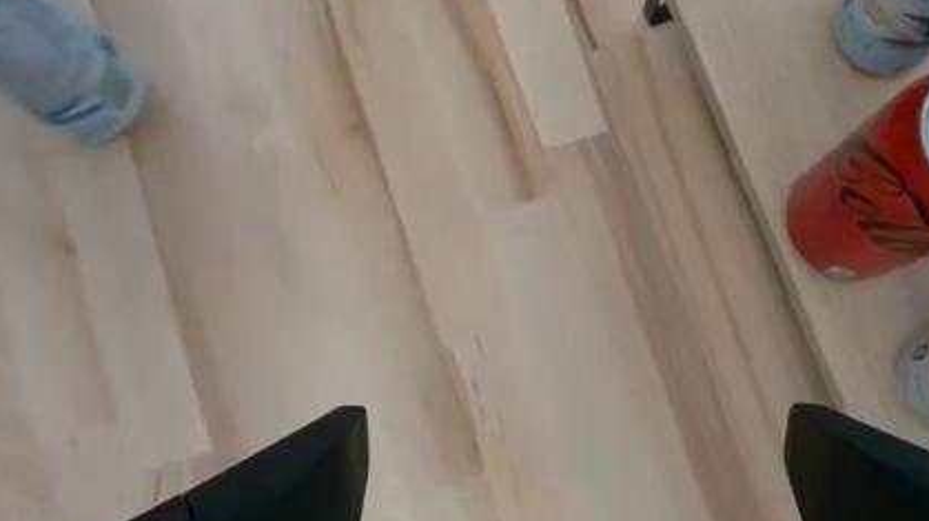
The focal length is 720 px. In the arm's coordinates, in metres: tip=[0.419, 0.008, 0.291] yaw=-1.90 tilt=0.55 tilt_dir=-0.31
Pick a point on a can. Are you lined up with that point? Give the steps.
Can: at (25, 38)
Spot straight below the gripper: (543, 439)
Error right in the image ≈ -0.239 m
Error up in the image ≈ 0.180 m
Image right, in the arm's axes = (cos(yaw), sin(yaw)) = (cos(-1.90), sin(-1.90)) = (-0.323, -0.946)
Image up, in the arm's axes = (-sin(yaw), cos(yaw)) = (0.946, -0.323)
Move = error right × image right + error up × image up = -0.239 × (-0.323, -0.946) + 0.180 × (0.946, -0.323) = (0.247, 0.168) m
New position = tip + move = (0.419, 0.008) + (0.247, 0.168) = (0.666, 0.176) m
Length of the move = √(0.247² + 0.168²) = 0.299 m
Lined up (within 0.02 m)? 0.299 ≥ 0.02, so no
